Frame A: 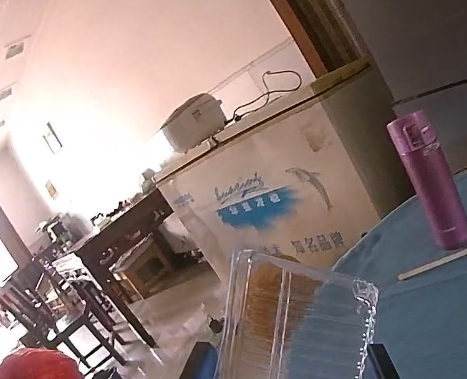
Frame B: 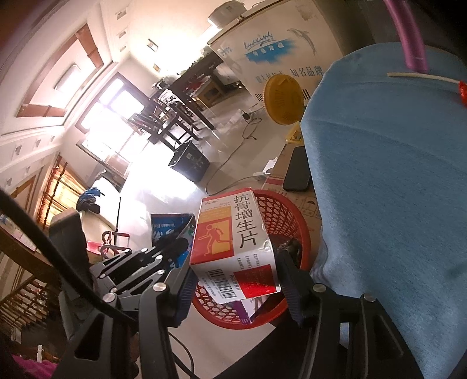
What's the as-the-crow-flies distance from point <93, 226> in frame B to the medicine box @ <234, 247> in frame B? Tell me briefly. roughly 3274 mm
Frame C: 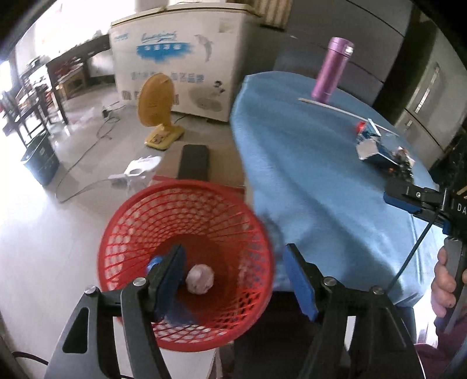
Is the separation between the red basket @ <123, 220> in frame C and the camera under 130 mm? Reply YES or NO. NO
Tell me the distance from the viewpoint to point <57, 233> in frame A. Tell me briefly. I'd estimate 4682 mm.
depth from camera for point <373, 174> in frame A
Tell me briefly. Approximately 1185 mm.
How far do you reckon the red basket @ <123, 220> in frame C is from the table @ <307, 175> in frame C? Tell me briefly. The distance is about 268 mm.
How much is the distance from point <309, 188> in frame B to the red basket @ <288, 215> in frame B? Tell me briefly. Approximately 151 mm.
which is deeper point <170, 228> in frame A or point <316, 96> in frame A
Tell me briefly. point <170, 228> in frame A
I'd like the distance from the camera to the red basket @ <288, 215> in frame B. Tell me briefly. About 276 mm.
